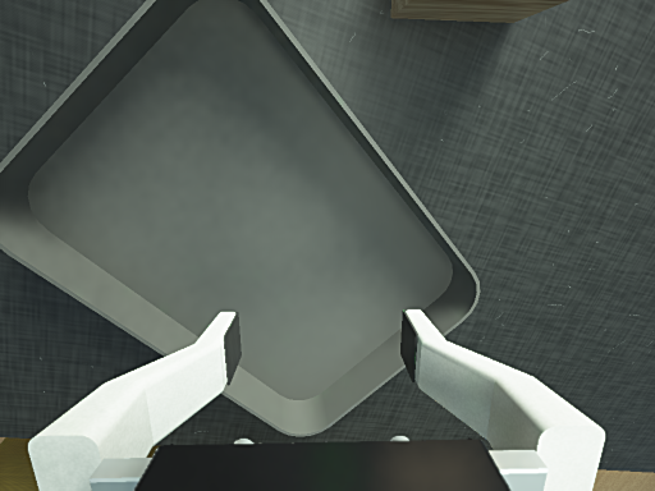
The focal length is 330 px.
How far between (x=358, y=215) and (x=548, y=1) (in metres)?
0.18

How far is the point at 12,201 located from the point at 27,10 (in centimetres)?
12.0

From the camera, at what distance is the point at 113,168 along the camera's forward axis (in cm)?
23.8

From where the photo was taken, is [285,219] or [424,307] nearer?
[285,219]

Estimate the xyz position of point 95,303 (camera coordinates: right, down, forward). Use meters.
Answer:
(-0.165, 0.041, 0.233)

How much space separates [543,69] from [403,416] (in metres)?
0.37

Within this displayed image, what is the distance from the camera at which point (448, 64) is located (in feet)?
0.83

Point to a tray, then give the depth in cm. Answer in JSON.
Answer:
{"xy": [232, 210], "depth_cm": 26.2}

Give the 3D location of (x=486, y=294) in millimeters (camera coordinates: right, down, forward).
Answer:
(164, 51, 337)

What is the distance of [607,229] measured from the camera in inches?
13.06

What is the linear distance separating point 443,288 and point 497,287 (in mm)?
61

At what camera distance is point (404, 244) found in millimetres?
298

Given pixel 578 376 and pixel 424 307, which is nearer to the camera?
pixel 424 307

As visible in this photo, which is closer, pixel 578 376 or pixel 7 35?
pixel 7 35

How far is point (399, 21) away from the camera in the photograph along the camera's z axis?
9.32 inches

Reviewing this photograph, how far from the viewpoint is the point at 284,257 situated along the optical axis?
0.931 ft

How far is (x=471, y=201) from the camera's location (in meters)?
0.30

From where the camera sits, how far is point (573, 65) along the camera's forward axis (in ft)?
0.88
